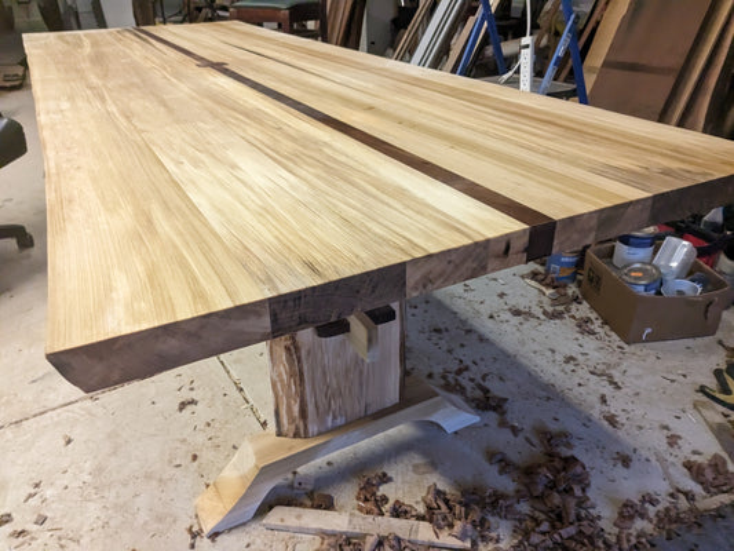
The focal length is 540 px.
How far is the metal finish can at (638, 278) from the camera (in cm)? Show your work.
Edge pixels: (620, 278), (662, 278)
Physical span ≈ 11.7 cm
Span in the image = 662 - 620 = 42 px
Distance from the camera = focal length · physical span / span in the image = 540 · 11.7 / 42 = 150.4 cm
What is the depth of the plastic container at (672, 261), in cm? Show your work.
Edge pixels: (685, 240), (663, 280)
Physical span ≈ 13.5 cm
Span in the image = √((685 - 663)² + (280 - 240)²) = 46 px
Distance from the camera = focal length · physical span / span in the image = 540 · 13.5 / 46 = 158.5 cm
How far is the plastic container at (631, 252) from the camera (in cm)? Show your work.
Edge pixels: (613, 250), (654, 250)
Physical span ≈ 12.2 cm
Span in the image = 654 - 613 = 41 px
Distance from the camera = focal length · physical span / span in the image = 540 · 12.2 / 41 = 160.7 cm
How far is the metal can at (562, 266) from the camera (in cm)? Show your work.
Edge pixels: (545, 268), (576, 268)
Physical span ≈ 10.4 cm
Span in the image = 576 - 545 = 31 px
Distance from the camera = focal length · physical span / span in the image = 540 · 10.4 / 31 = 181.2 cm
